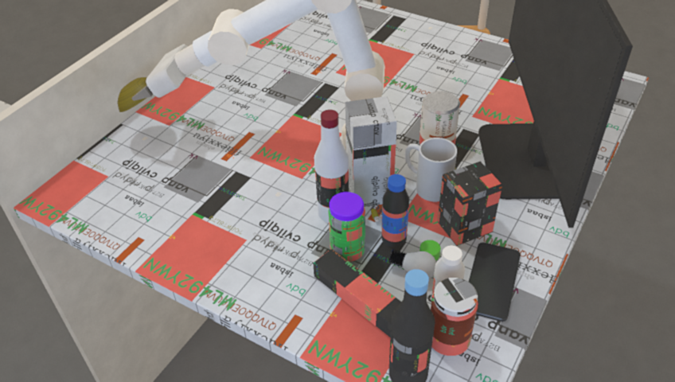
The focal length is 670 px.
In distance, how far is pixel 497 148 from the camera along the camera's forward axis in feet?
4.508

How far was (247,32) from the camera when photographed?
4.040 feet

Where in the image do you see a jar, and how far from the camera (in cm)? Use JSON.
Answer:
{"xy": [347, 225], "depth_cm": 111.2}

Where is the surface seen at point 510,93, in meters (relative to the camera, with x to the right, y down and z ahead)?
(0.391, -0.220, 1.521)

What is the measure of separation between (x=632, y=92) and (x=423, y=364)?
2.951ft

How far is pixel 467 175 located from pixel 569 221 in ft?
0.602

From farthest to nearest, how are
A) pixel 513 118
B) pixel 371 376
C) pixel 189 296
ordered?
pixel 513 118 > pixel 189 296 > pixel 371 376

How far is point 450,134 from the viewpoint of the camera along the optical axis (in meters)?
1.349

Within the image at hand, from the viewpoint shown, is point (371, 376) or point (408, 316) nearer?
point (408, 316)

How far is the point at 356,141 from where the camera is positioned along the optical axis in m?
1.161

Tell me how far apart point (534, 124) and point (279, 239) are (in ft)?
1.783

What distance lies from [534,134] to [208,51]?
2.118ft

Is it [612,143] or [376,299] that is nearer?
[376,299]

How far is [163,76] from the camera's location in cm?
126.0

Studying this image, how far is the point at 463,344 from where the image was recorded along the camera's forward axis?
1.026m

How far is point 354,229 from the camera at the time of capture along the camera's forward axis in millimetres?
1123

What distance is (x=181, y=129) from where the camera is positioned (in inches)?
57.49

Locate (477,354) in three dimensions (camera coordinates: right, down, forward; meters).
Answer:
(0.217, 0.254, 1.047)

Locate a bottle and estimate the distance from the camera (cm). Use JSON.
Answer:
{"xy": [395, 212], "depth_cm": 114.2}

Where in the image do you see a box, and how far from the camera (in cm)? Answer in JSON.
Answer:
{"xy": [370, 147], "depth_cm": 117.7}
